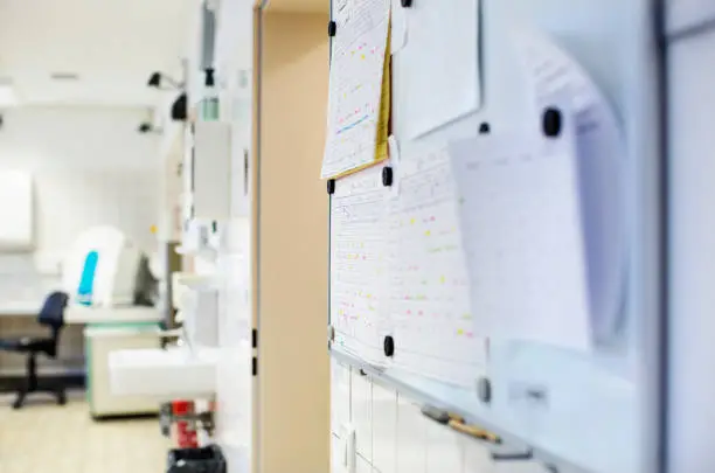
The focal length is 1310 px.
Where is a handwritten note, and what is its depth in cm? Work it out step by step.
Location: (429, 275)
Opposite edges: (417, 155), (443, 380)
Size in the image = √((443 - 417)² + (380 - 155)²) = 226 px
Physical size ≈ 29.4 cm
Distance from the camera = focal length · physical size / size in the image = 1310 · 29.4 / 226 = 170.4 cm
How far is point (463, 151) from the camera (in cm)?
150.1
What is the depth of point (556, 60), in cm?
138.2
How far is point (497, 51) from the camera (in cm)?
155.2
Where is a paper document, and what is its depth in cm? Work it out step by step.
Location: (590, 172)
Opposite edges: (541, 34), (620, 326)
Size in the image = √((620 - 541)² + (326 - 34)²) = 302 px
Physical size ≈ 30.9 cm
Distance from the camera = focal length · physical size / size in the image = 1310 · 30.9 / 302 = 134.0 cm
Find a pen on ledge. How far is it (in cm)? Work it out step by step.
Location: (459, 424)
Opposite edges: (422, 408), (500, 443)
Size in the image = √((500 - 422)² + (443 - 408)²) = 85 px
Physical size ≈ 10.7 cm
Distance from the camera = focal length · physical size / size in the image = 1310 · 10.7 / 85 = 164.9 cm
